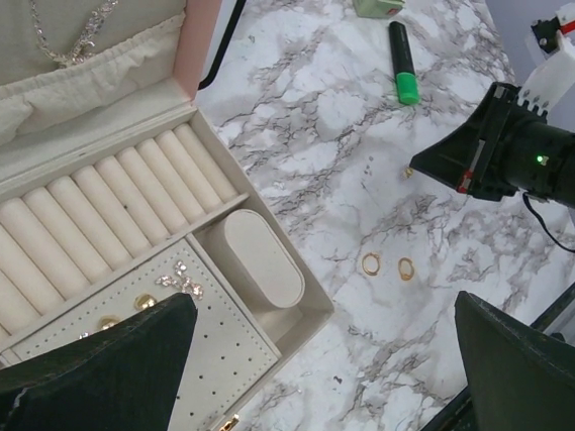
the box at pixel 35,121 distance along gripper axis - 9.7 centimetres
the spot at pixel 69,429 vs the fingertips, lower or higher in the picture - lower
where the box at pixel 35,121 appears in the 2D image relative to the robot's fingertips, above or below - above
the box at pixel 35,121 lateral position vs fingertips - left by 13.9 centimetres
